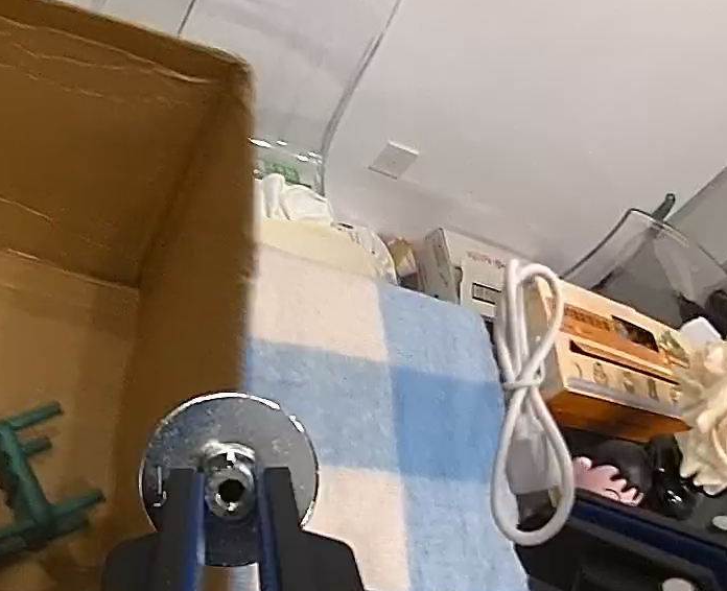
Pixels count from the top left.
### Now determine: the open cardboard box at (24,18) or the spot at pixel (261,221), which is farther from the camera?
The spot at pixel (261,221).

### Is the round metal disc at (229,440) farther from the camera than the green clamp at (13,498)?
No.

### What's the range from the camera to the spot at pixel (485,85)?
Approximately 132.6 cm.

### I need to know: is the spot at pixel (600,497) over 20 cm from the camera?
No.

